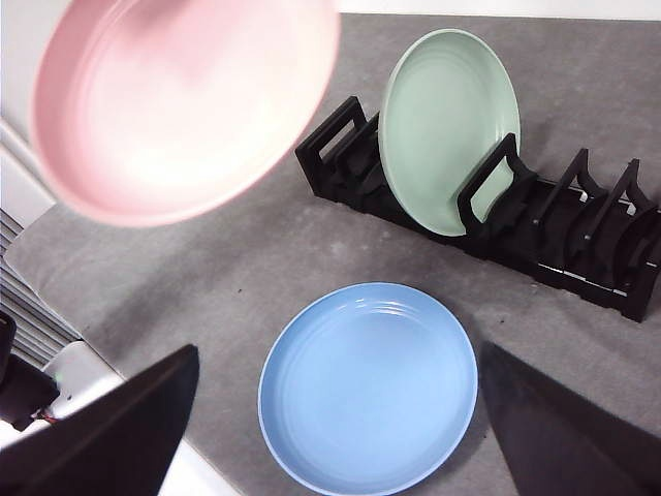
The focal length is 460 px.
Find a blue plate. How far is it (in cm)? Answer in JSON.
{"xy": [367, 383], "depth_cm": 42.8}
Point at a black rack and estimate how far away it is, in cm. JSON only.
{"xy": [578, 259], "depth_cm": 42.6}
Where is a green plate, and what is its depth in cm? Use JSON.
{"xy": [449, 124], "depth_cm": 48.0}
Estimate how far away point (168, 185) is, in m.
0.304
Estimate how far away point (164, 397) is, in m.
0.102
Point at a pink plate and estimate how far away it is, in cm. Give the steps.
Location: (177, 103)
Edges: (28, 113), (313, 113)
Size in pixels = 313 - 28 = 285 px
Actual size: about 18.8 cm
Depth = focal length * actual size / size in pixels = 460 * 18.8 / 285 = 30.3 cm
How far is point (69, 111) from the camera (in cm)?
32.0
